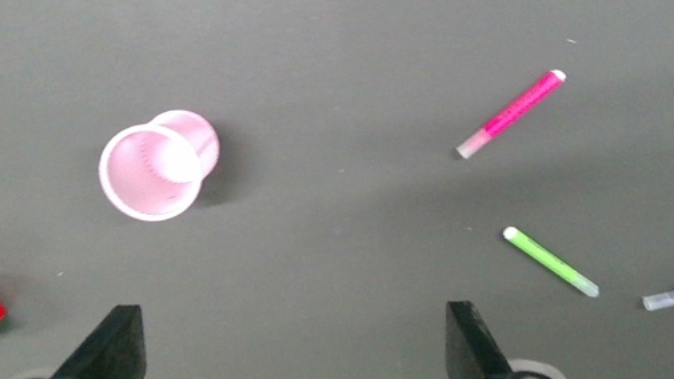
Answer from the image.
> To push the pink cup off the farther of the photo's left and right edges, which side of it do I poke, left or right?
Left
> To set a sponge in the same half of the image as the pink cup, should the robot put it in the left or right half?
Left
